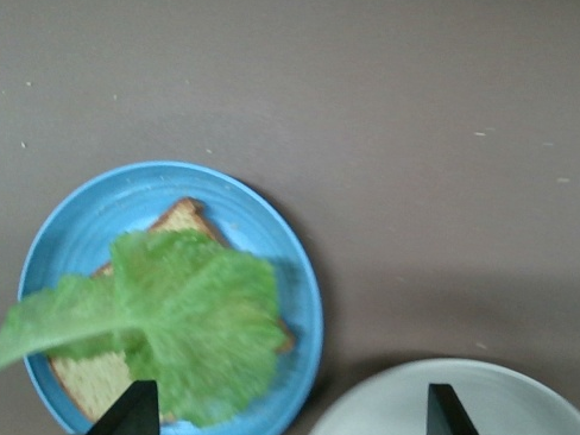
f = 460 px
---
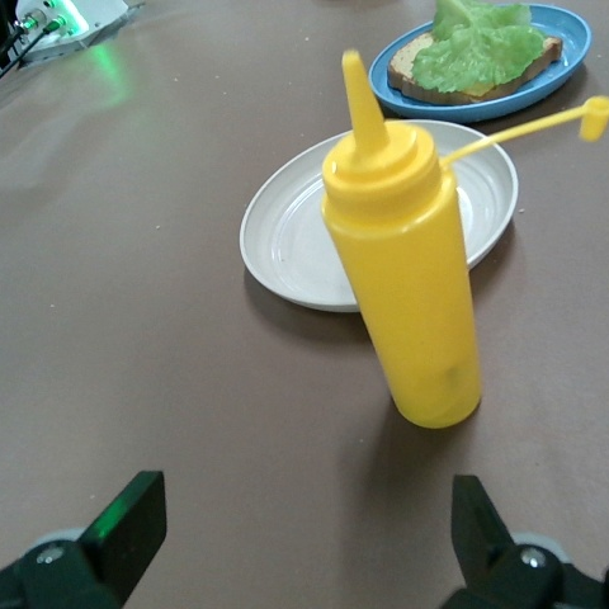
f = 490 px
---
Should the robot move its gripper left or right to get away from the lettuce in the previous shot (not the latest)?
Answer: Right.
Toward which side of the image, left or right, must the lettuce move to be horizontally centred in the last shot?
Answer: Left.
